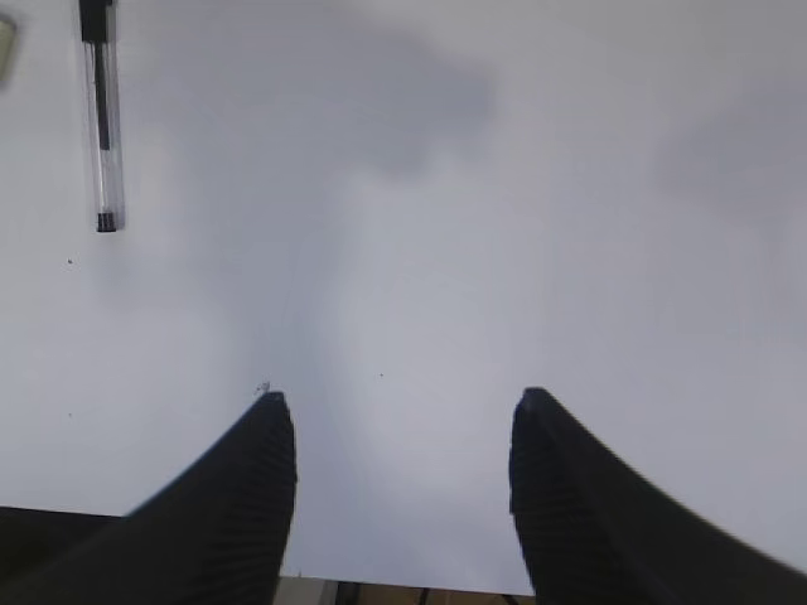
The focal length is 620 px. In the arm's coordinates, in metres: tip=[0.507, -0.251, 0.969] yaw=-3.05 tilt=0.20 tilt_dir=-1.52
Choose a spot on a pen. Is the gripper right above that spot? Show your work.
Pen: pixel (96, 25)
Going straight down, the gripper lands at: (389, 247)
Error right in the image ≈ -0.127 m
Error up in the image ≈ 0.097 m
Image right, in the arm's axes = (cos(yaw), sin(yaw)) = (cos(-3.05), sin(-3.05)) = (-0.996, -0.091)
Image up, in the arm's axes = (-sin(yaw), cos(yaw)) = (0.091, -0.996)
Move = error right × image right + error up × image up = -0.127 × (-0.996, -0.091) + 0.097 × (0.091, -0.996) = (0.135, -0.085) m
Goal = tip + move = (0.507, -0.251) + (0.135, -0.085) = (0.642, -0.336) m
Distance to move = √(0.135² + (-0.085)²) = 0.160 m
Lined up (within 0.02 m)? 0.160 ≥ 0.02, so no
